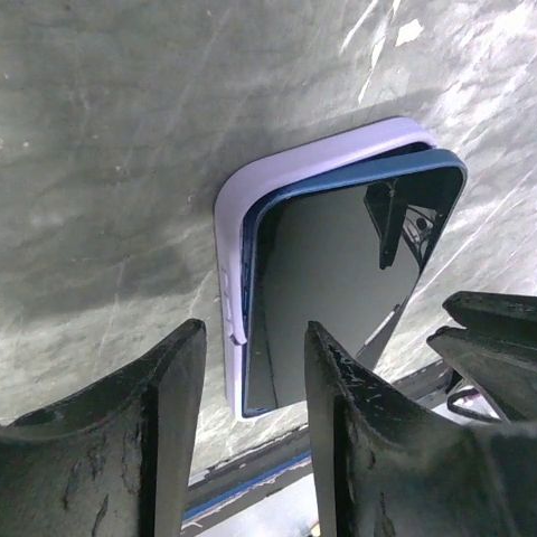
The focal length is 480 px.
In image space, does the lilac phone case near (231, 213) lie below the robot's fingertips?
no

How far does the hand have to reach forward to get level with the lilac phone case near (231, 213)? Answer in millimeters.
approx. 15 mm

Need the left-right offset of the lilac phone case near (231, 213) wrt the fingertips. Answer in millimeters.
left 5 mm

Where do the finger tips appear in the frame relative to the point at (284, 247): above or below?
below

